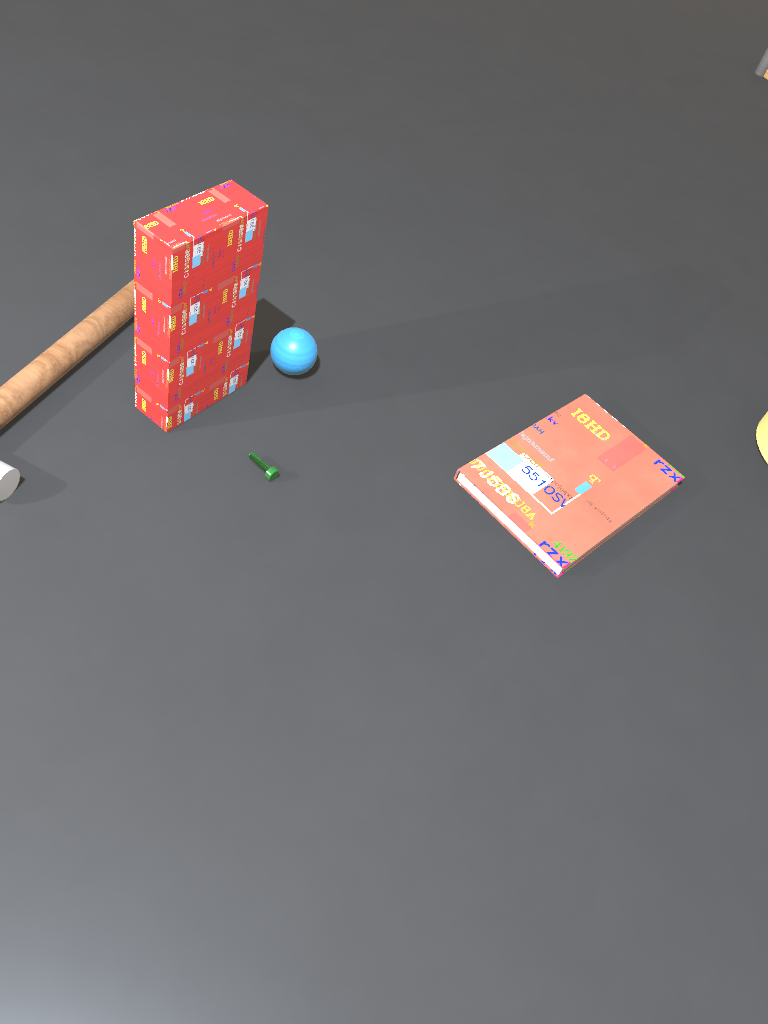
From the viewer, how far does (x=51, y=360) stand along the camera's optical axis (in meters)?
0.735

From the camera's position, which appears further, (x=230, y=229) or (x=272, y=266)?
(x=272, y=266)

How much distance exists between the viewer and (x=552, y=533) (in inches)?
29.46

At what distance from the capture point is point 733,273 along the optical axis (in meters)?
1.098

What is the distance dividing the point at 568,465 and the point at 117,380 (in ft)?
1.334

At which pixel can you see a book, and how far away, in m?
[568,482], 0.790 m

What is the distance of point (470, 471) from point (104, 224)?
0.458m

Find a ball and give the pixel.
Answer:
[293,351]

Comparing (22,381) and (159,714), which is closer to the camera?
(159,714)

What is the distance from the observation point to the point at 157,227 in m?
0.615

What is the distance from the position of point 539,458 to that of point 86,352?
16.09 inches

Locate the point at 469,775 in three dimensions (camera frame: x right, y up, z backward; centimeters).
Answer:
(5.9, -18.2, -61.2)

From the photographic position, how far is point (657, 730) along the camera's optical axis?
2.188 ft

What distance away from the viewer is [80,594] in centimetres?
63.5

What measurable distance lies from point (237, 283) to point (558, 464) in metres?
0.323

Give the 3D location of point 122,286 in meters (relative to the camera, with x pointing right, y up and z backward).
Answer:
(-0.250, 0.215, -0.846)

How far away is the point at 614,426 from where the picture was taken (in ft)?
2.790

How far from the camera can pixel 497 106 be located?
124.1cm
